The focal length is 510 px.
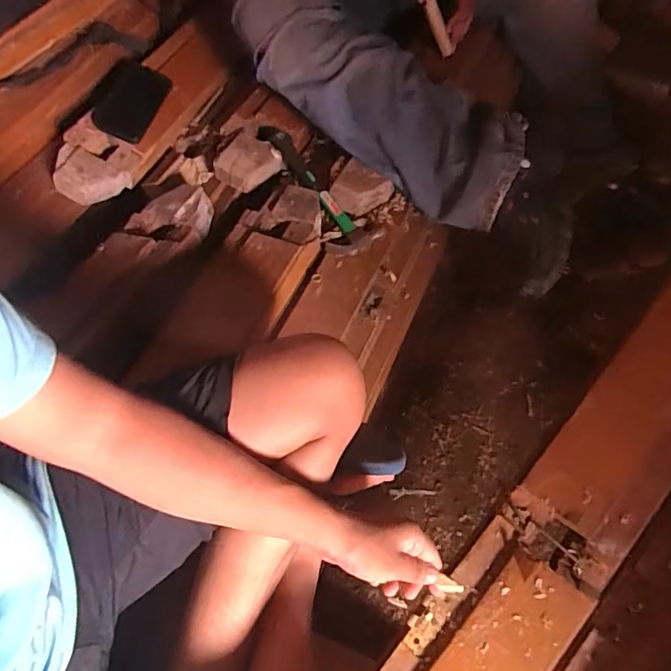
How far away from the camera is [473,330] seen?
1.134 m

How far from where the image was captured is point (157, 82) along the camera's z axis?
99.8 centimetres

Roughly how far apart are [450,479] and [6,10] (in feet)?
3.775

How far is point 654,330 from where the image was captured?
65.1cm

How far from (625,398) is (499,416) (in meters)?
0.424

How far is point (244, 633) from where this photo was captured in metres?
0.498

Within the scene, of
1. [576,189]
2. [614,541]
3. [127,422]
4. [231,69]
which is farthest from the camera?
[576,189]

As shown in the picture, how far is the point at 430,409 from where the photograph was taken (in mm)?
1046

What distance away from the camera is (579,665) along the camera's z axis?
1.875 feet

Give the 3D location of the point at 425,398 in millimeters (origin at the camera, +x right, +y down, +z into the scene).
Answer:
(185, 130, 1057)

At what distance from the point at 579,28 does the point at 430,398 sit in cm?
83.9

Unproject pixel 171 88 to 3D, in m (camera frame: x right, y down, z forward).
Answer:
(-0.320, -0.480, 1.001)

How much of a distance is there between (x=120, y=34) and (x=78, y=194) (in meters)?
0.402

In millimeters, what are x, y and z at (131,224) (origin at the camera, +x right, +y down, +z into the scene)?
(-327, -178, 828)

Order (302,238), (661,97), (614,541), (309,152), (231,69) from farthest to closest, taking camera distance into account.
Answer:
(661,97)
(231,69)
(309,152)
(302,238)
(614,541)

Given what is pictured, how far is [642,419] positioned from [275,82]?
0.735 meters

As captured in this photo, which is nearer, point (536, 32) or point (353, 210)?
point (353, 210)

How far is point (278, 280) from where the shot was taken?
0.758m

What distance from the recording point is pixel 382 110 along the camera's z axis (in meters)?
0.839

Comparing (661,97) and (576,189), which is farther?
(661,97)

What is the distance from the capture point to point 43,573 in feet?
1.270

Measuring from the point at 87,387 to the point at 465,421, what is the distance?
31.36 inches

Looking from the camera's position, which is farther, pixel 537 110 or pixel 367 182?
pixel 537 110
